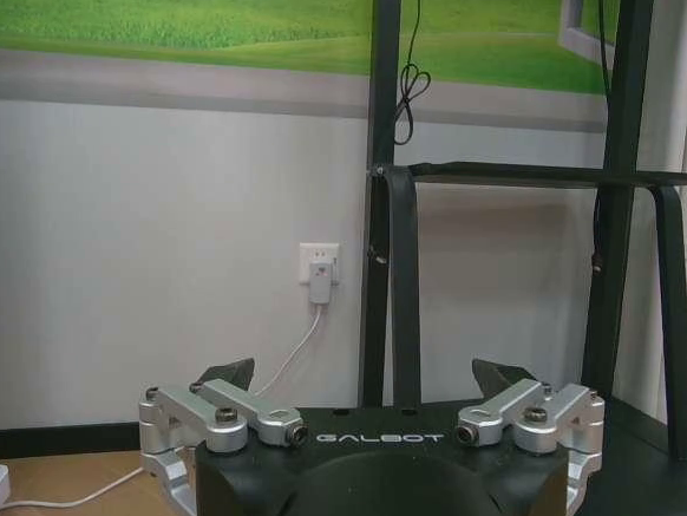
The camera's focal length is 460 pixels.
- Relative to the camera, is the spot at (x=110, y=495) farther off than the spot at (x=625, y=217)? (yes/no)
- No.
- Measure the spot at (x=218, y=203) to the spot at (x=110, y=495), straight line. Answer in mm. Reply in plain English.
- Around 563 mm, point to point.
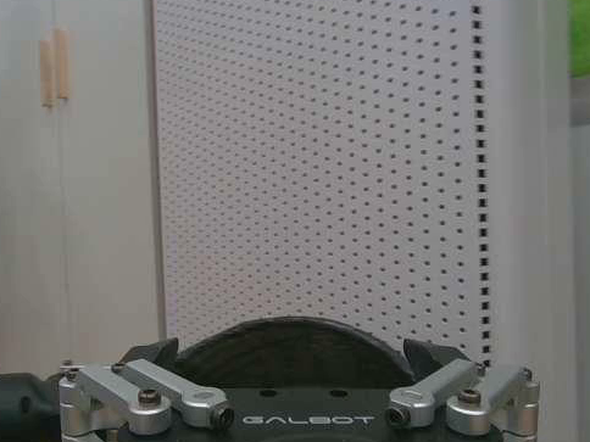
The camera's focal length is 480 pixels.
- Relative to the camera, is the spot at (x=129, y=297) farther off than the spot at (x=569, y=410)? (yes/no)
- Yes.
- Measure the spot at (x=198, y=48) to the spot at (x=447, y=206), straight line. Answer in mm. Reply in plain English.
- Around 443 mm, point to point.
